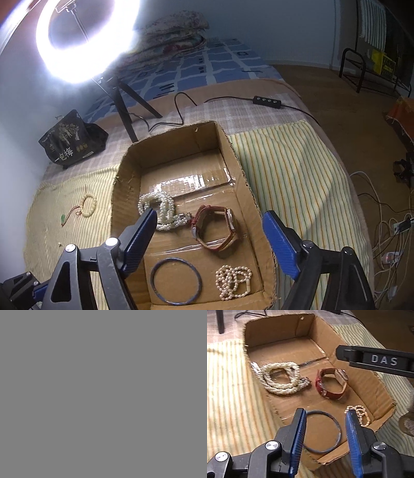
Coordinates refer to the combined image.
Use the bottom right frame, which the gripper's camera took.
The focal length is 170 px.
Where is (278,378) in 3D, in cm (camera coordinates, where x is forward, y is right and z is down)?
(29.0, -5.7, -2.6)

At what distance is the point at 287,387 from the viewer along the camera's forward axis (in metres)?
0.28

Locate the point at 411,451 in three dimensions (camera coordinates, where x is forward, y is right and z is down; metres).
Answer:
(0.273, 0.192, 0.119)

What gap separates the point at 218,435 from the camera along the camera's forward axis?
21.6 cm

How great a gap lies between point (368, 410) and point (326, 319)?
0.30 m

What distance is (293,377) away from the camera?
29.0 cm

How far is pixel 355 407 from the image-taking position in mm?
289

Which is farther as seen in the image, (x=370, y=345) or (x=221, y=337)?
(x=370, y=345)

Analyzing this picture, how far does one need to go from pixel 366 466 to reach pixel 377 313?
5.416 ft

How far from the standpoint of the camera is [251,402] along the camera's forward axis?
25.9 cm

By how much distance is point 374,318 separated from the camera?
131.1 cm

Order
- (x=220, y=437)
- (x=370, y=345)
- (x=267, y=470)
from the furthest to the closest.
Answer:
1. (x=370, y=345)
2. (x=220, y=437)
3. (x=267, y=470)

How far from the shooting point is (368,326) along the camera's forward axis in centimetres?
118.8

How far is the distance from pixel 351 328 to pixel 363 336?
0.04 meters

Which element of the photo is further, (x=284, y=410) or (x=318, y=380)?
(x=318, y=380)

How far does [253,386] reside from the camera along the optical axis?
274 mm

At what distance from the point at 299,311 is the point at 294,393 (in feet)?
0.90

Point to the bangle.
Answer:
(339, 427)
